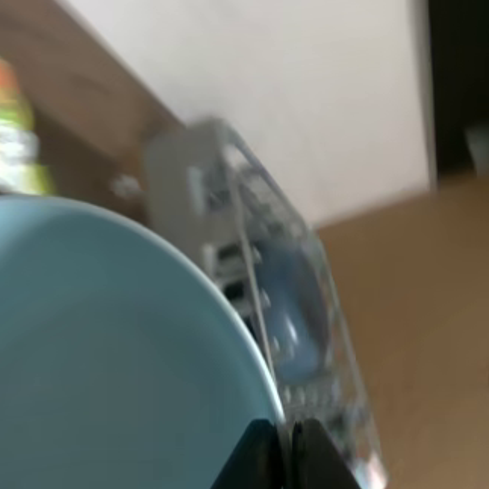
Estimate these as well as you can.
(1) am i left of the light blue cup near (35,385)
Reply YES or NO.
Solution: NO.
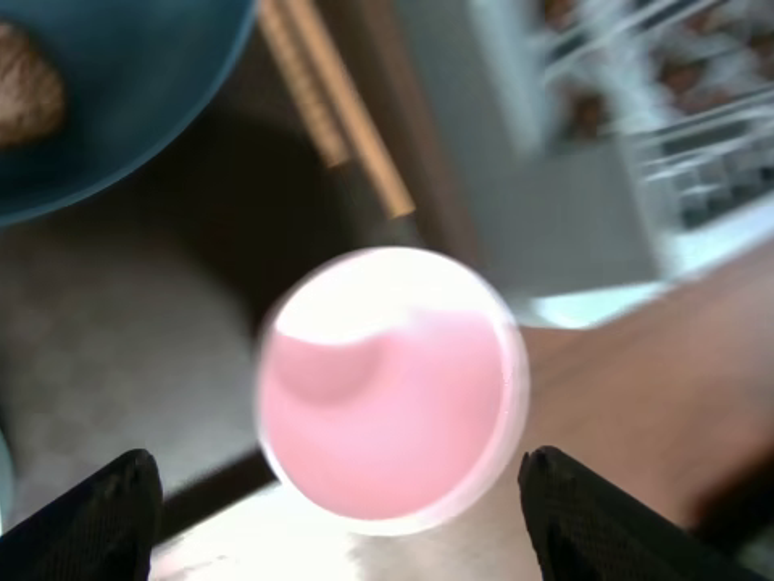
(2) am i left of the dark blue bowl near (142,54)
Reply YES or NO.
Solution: NO.
